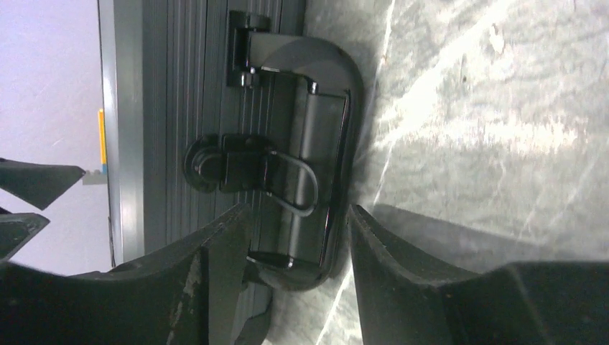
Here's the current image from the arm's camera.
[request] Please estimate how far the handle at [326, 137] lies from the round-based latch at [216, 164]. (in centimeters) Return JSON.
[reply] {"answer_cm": 6.0}
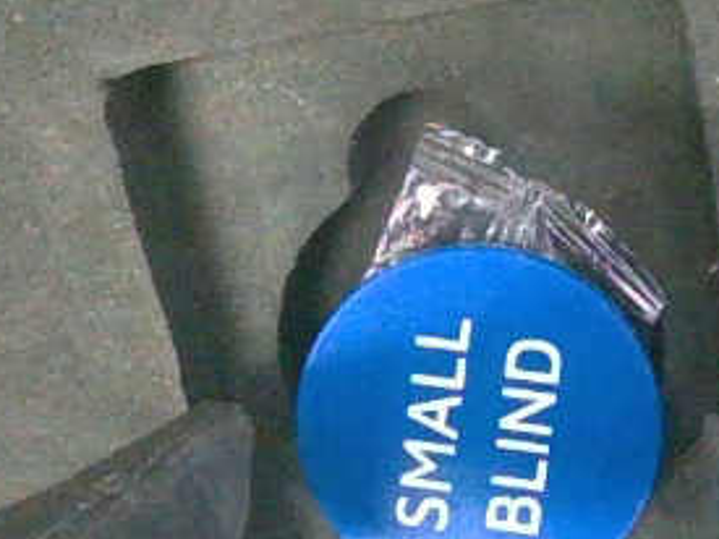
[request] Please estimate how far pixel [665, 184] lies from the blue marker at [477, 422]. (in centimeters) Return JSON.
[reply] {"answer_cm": 3.8}
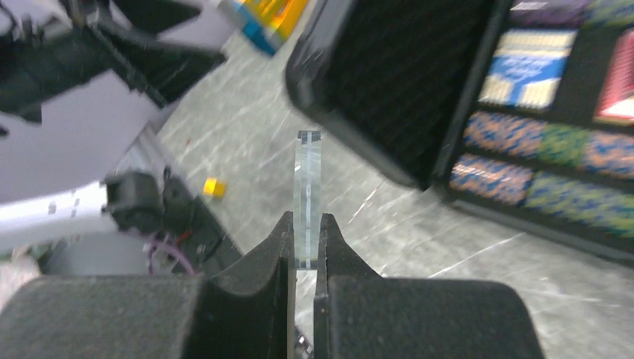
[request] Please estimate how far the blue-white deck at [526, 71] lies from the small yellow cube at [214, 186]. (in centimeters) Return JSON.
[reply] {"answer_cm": 48.3}
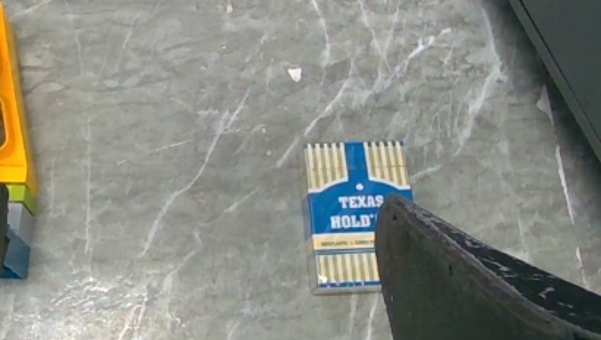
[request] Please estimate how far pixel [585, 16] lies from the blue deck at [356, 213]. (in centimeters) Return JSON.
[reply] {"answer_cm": 16.5}
